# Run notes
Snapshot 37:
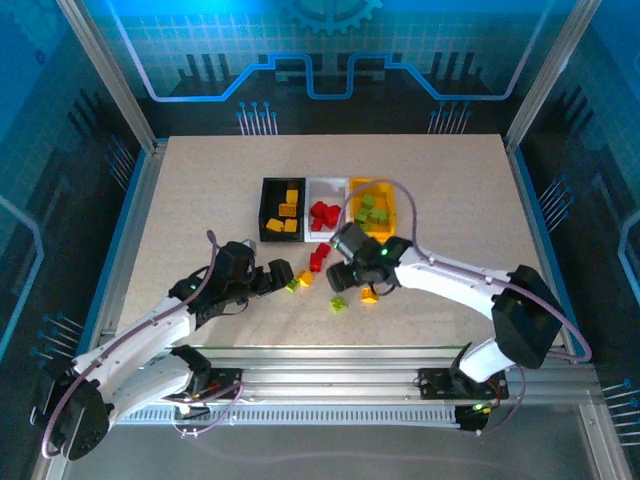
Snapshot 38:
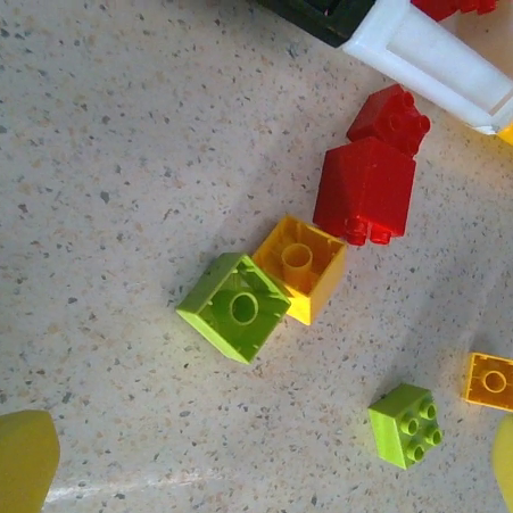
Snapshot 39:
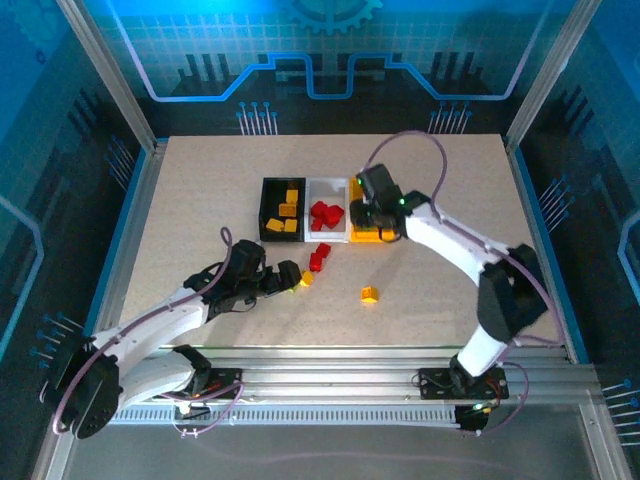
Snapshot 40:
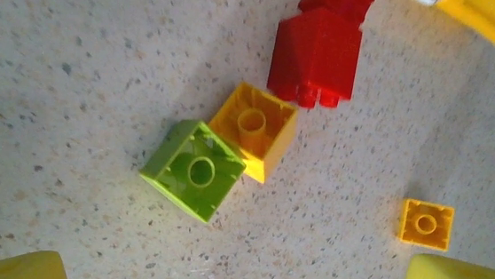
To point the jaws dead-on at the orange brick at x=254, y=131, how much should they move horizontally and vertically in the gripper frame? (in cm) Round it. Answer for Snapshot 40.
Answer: Slide 1 centimeter right and 0 centimeters up.
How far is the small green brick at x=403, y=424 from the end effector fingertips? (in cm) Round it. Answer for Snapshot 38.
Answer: That's about 16 centimeters.
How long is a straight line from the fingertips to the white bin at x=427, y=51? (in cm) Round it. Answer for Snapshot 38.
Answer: Estimated at 19 centimeters.
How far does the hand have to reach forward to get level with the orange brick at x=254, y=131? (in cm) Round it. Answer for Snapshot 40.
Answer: 8 centimeters.
